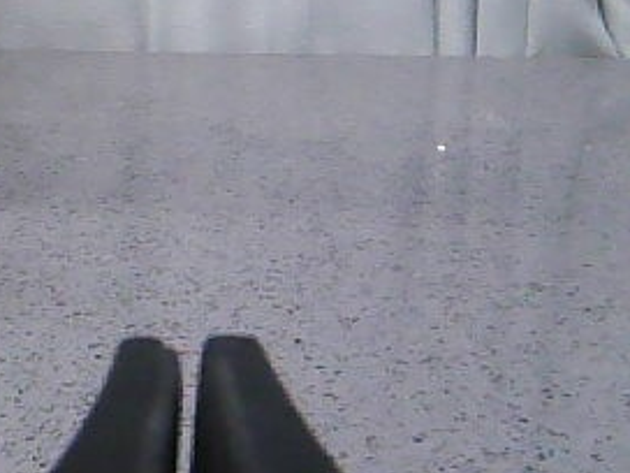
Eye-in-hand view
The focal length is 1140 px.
Which one is more distant from the lens: the spot at (x=626, y=182) or the spot at (x=436, y=420)? spot at (x=626, y=182)
Depth estimate for the spot at (x=75, y=455), please. (in centimeters) 8.9
Is the spot at (x=52, y=207) less than 90 cm away from where the picture was taken? yes
which of the spot at (x=582, y=332) and the spot at (x=283, y=19) does the camera see from farther away spot at (x=283, y=19)
What's the z-distance of the spot at (x=191, y=383) from the camera? (in centimeters) 35.5
How far apart are the spot at (x=626, y=182) and the spot at (x=191, y=383) in real space, point to point? (in centimeters) 27.0
